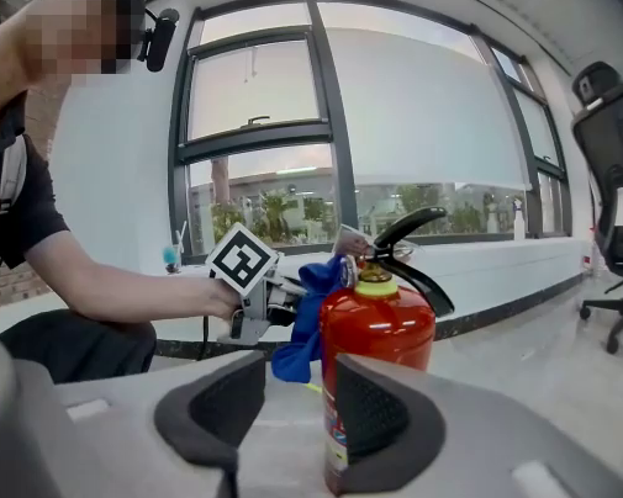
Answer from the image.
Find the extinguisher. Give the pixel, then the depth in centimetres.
(x=378, y=330), 14.5 cm
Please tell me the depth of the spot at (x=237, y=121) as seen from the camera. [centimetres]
91.2 cm
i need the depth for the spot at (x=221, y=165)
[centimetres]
97.3 cm
